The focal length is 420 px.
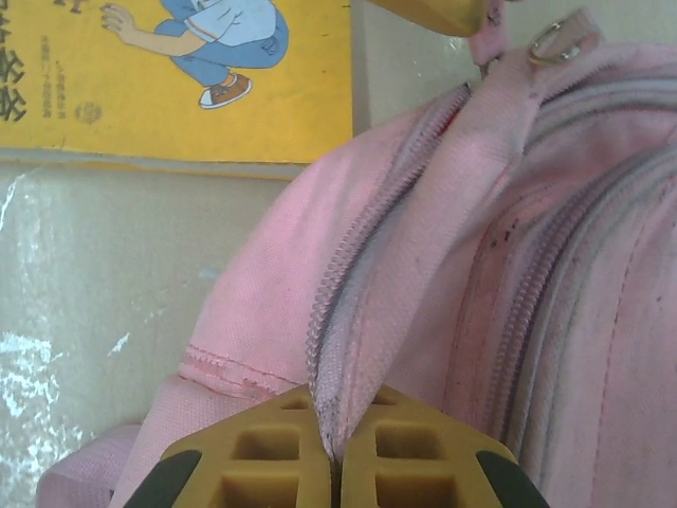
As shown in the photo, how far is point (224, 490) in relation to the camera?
0.059m

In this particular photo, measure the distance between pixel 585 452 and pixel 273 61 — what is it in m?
0.178

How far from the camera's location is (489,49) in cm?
9.3

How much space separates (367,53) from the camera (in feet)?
0.690

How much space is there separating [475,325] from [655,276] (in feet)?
0.147

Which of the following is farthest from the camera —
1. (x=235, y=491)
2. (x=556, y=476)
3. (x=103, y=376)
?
(x=103, y=376)

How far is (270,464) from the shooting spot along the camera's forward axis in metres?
0.060

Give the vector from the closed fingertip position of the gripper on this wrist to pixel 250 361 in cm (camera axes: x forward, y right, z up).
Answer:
(1.6, -2.3, 0.5)

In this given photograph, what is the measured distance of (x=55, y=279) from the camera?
168 millimetres

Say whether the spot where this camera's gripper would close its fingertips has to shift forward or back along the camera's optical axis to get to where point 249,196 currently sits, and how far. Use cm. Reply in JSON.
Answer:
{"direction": "forward", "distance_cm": 9.6}

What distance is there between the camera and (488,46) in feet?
0.305

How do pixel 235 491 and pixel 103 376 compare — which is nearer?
pixel 235 491

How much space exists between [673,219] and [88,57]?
0.683 feet

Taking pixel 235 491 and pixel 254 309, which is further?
pixel 254 309

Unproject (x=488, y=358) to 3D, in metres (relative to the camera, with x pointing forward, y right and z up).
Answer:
(0.105, 0.039, -0.027)

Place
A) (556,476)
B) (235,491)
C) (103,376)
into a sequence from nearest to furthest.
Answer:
(235,491) → (556,476) → (103,376)

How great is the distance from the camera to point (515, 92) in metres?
0.081

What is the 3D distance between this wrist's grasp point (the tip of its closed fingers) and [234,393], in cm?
3.1

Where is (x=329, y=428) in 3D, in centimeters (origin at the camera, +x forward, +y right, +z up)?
(6.9, -0.1, -2.9)

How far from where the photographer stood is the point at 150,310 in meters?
0.174

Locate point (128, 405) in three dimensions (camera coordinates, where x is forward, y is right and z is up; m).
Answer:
(0.167, -0.084, -0.062)

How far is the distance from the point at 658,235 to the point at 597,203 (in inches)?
0.73

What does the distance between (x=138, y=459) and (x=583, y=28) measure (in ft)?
0.452

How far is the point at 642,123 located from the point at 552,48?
0.057 metres

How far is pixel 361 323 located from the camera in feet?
0.240

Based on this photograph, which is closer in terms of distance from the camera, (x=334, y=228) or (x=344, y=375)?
(x=344, y=375)

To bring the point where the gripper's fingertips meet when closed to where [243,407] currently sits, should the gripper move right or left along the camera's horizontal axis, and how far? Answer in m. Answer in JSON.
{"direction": "left", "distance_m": 0.024}
